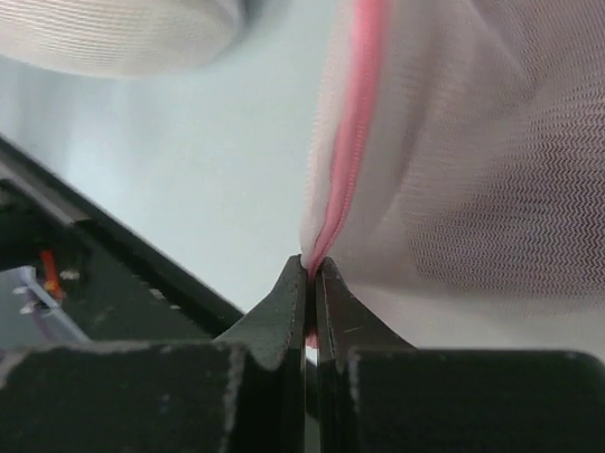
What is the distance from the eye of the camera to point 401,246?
0.739ft

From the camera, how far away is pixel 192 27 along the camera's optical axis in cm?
23.7

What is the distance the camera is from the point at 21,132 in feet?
1.687

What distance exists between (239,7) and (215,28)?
2.5 cm

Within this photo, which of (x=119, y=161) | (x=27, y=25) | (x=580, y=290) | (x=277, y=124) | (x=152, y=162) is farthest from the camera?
(x=119, y=161)

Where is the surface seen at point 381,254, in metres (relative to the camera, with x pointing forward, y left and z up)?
(0.229, -0.042, -0.015)

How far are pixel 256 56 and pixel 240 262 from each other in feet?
0.499

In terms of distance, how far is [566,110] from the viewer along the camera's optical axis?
0.178 m

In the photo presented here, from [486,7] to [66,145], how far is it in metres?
0.426

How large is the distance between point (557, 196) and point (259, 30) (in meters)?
0.213

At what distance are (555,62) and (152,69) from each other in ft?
0.741

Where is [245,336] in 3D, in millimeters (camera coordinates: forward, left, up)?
(81, 10, -20)

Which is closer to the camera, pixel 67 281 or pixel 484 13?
pixel 484 13

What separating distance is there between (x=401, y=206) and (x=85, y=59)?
0.194m

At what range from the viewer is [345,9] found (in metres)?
0.242

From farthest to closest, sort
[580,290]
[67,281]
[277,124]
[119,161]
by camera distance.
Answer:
[67,281], [119,161], [277,124], [580,290]

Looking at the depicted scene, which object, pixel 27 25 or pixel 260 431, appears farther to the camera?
pixel 27 25

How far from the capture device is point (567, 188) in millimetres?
179

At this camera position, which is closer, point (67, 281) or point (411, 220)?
point (411, 220)

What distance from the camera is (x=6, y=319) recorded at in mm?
626

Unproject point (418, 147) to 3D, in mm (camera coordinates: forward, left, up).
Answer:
(216, -58, 40)

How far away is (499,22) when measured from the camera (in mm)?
195

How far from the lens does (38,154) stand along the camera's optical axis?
49.8 centimetres
